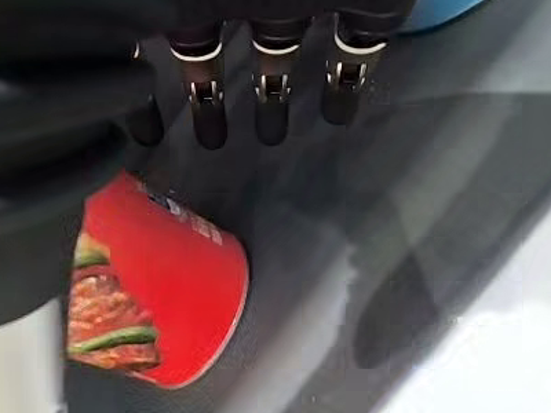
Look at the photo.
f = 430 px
Prompt: Is the spot at column 263, row 101 nearer to the point the photo was taken from than the spot at column 409, row 160?
Response: yes

Prompt: Checking: how far is the spot at column 141, row 343 from my camera right now? I need it in centimetres.
Response: 13.6 cm

Prompt: What's the depth of the spot at column 261, row 48 in this frame? I need it in centimetres.
Response: 11.5 cm

Prompt: How far is the spot at column 515, row 193 from me, looking through this camera? I need it in centimetres.
Response: 13.9 cm

Prompt: Give me the depth of the spot at column 298, row 197. I need it in centimetres.
Response: 18.5 cm

Prompt: What depth would a depth sensor at the camera report for the spot at column 285, row 170? I need it in centimetres.
Response: 19.2 cm

Prompt: What is the true 3D distance from the spot at column 141, row 343 to the spot at column 409, row 160? I need it in centimetres.
Response: 11.2 cm

